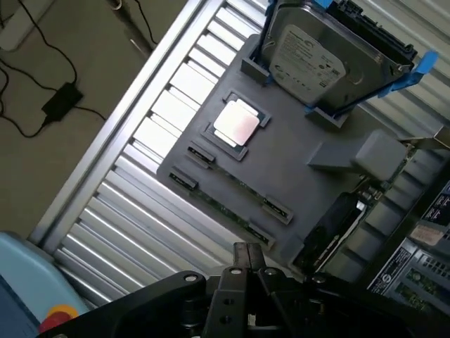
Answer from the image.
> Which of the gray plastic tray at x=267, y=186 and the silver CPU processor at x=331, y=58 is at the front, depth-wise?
The silver CPU processor is nearer.
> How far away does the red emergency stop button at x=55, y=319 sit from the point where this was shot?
Somewhere near 11.3 inches.
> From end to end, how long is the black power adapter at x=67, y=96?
Roughly 7.3 inches at its longest.
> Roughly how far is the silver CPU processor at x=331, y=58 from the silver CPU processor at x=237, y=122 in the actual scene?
My estimate is 5.0 inches.
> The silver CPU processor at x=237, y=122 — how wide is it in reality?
1.7 inches, roughly.
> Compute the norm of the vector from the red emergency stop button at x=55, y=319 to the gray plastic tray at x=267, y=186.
It comes to 10.6 inches.
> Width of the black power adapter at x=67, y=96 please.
roughly 3.7 inches
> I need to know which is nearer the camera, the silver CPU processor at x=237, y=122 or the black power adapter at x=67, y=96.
The nearer one is the silver CPU processor.
